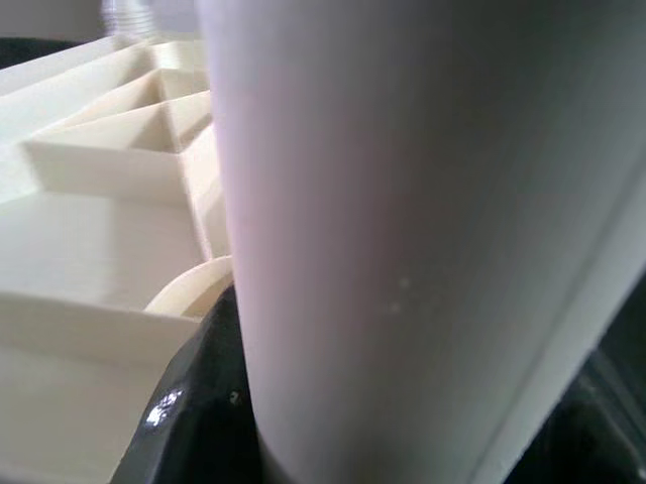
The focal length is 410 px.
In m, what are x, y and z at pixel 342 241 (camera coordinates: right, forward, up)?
(0.002, 0.052, -0.001)

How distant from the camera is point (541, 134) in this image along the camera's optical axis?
42mm

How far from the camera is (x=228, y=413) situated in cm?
5.8

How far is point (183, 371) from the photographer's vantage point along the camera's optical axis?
2.37 inches

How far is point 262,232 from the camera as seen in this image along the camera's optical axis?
0.058 m

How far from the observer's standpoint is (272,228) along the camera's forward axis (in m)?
0.057

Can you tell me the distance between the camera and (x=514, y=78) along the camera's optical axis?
0.040 m

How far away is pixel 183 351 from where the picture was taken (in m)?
0.064

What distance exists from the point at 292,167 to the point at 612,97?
3.5cm

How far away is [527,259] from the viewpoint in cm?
4.9

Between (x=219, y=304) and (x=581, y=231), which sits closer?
(x=581, y=231)

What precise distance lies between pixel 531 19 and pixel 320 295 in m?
0.039

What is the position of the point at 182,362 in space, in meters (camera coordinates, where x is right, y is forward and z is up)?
(-0.022, 0.062, -0.019)

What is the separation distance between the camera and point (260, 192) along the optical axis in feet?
0.183

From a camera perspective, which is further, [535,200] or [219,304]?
[219,304]

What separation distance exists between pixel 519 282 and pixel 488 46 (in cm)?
2.8

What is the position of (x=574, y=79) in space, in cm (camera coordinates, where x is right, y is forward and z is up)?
(2.5, 4.0, 1.6)

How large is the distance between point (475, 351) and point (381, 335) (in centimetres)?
1.3
